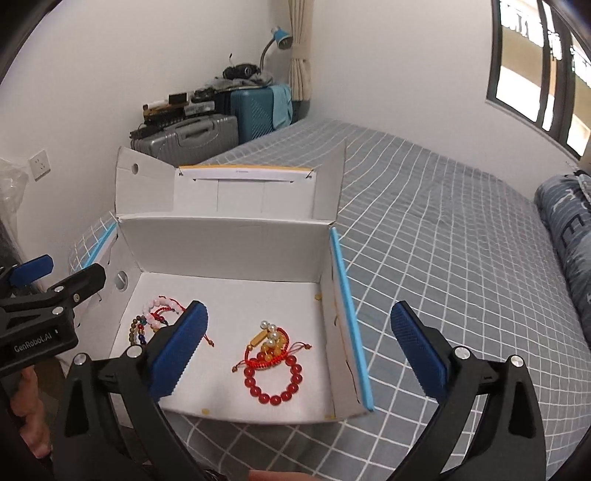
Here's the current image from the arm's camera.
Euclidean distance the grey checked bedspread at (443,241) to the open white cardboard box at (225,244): 525 mm.
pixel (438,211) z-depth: 631 mm.
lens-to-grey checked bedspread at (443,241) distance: 518 mm.
